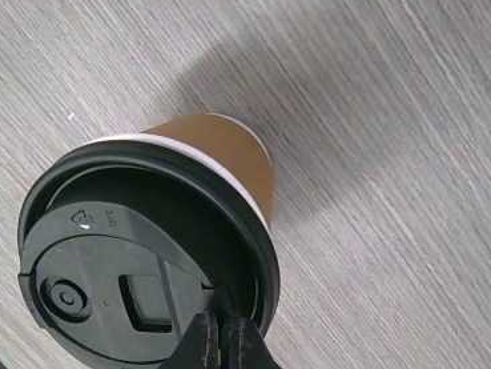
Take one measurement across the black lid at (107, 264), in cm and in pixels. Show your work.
Real span ≈ 7.8 cm
Opposite edges: (24, 298), (251, 208)
Apparent span = √((251 - 24)² + (298 - 208)²) = 244 px
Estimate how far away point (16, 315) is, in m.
0.341
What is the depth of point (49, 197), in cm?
15.9
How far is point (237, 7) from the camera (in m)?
0.225
